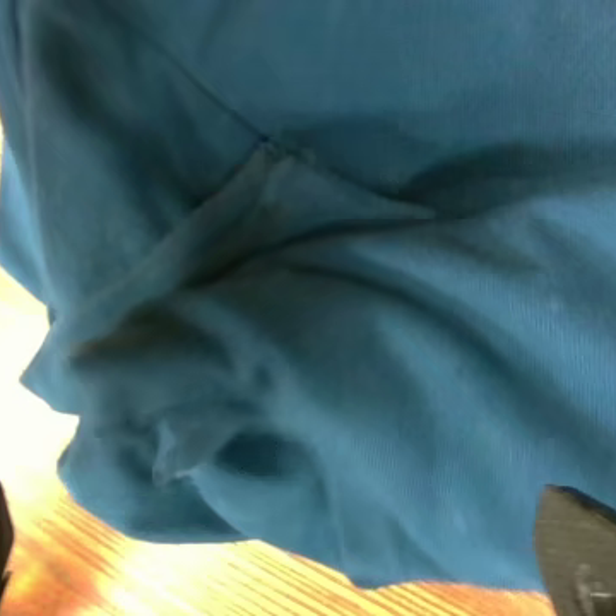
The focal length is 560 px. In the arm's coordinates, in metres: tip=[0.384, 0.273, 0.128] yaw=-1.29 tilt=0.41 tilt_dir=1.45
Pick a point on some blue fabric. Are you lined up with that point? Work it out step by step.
Blue fabric: at (416, 240)
Where the gripper would land: (415, 309)
Error right in the image ≈ -0.002 m
Error up in the image ≈ 0.027 m
Image right, in the arm's axes = (cos(yaw), sin(yaw)) = (cos(-1.29), sin(-1.29)) = (0.277, -0.961)
Image up, in the arm's axes = (-sin(yaw), cos(yaw)) = (0.961, 0.277)
Move = error right · image right + error up · image up = -0.002 · (0.277, -0.961) + 0.027 · (0.961, 0.277) = (0.025, 0.009) m
New position = tip + move = (0.384, 0.273) + (0.025, 0.009) = (0.409, 0.282) m
Length of the move = √(0.025² + 0.009²) = 0.027 m
Lined up (within 0.02 m)? 0.027 ≥ 0.02, so no
